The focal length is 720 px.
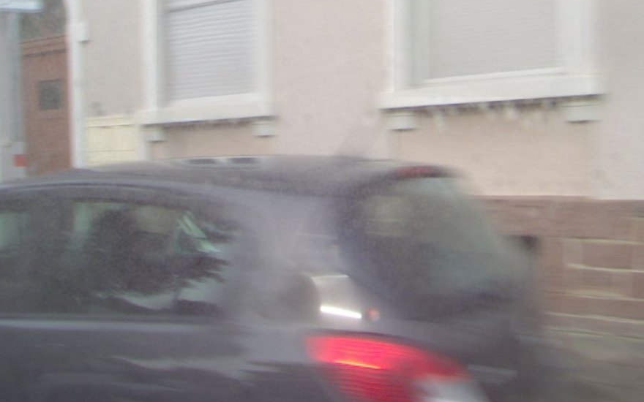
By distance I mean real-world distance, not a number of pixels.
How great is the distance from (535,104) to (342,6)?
184cm

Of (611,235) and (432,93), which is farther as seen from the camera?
(432,93)

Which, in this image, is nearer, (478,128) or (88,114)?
(478,128)

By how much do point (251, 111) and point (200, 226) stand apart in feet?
15.1

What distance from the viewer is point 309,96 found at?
637 cm

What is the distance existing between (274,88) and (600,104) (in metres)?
2.85

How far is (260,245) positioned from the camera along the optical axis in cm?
195

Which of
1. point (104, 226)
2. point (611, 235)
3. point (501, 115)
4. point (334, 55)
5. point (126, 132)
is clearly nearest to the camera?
point (104, 226)

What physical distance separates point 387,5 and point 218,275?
3549 millimetres

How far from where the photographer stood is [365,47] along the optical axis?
237 inches

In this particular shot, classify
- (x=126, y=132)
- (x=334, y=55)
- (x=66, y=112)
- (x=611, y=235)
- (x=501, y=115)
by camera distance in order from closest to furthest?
(x=611, y=235)
(x=501, y=115)
(x=334, y=55)
(x=126, y=132)
(x=66, y=112)

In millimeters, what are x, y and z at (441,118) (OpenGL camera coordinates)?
(956, 644, -5765)

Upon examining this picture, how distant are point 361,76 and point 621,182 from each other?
7.28 feet

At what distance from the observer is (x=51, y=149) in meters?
8.53

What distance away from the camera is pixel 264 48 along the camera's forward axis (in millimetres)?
6568

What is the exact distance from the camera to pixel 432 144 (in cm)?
582

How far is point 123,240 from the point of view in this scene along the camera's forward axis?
2540 millimetres

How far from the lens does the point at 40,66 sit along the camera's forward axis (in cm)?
854

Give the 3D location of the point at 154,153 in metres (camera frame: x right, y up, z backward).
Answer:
(-1.75, 0.48, -7.45)

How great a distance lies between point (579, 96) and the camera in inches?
201

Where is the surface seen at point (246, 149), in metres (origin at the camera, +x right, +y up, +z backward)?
(-0.71, 0.48, -6.79)

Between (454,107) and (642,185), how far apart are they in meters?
1.46

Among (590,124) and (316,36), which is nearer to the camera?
(590,124)
